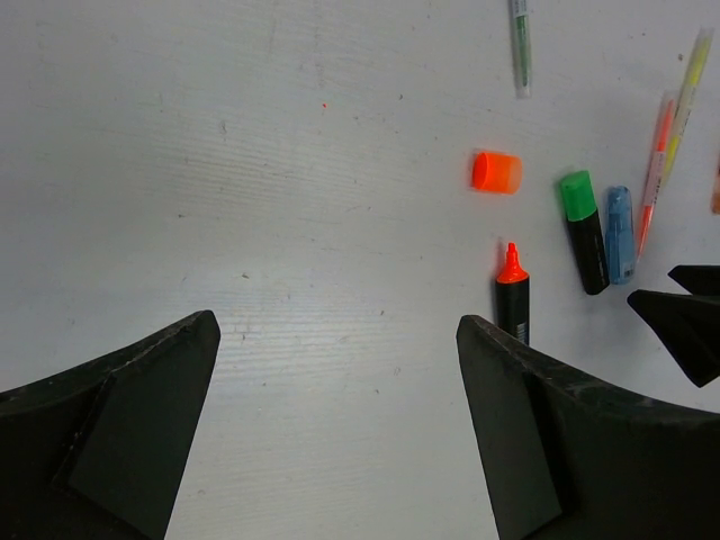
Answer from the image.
The depth of the uncapped orange-black highlighter at column 514, row 295 is 12.7 inches.
The orange cap at column 495, row 171 is at a depth of 11.8 inches.
In camera coordinates, the surface at column 39, row 185 has a depth of 8.0 inches.
Looking through the camera, the surface at column 575, row 65 is about 13.2 inches away.
The distance between the lens and the surface at column 448, row 365 is 12.8 inches.
